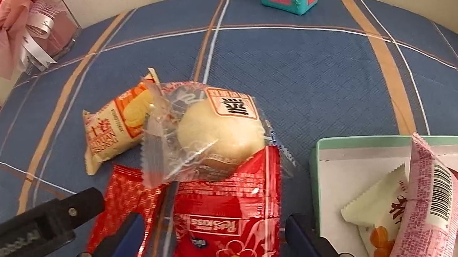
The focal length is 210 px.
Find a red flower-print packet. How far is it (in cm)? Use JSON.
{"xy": [227, 221], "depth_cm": 10.3}
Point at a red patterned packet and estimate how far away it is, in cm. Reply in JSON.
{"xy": [127, 196], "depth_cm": 15.6}
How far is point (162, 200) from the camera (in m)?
0.158
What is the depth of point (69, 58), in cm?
32.7
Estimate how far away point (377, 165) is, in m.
0.130
